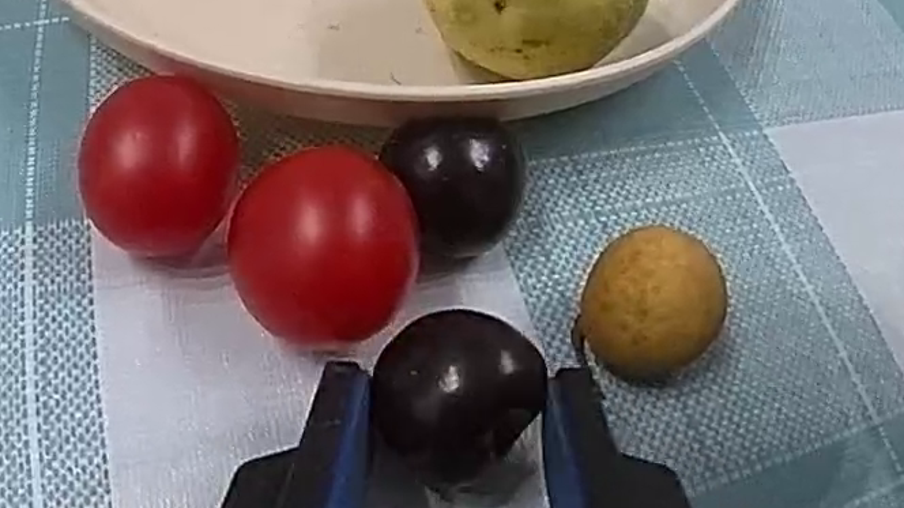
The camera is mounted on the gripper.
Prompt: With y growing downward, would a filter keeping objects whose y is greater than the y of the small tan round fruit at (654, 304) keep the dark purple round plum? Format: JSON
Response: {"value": "yes"}

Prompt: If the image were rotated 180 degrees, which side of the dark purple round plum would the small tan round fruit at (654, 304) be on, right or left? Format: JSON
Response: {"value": "left"}

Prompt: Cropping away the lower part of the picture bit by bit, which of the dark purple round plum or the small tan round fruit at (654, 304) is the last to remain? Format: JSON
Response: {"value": "the small tan round fruit"}

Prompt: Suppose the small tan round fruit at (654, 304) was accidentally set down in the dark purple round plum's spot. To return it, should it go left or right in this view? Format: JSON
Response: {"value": "right"}

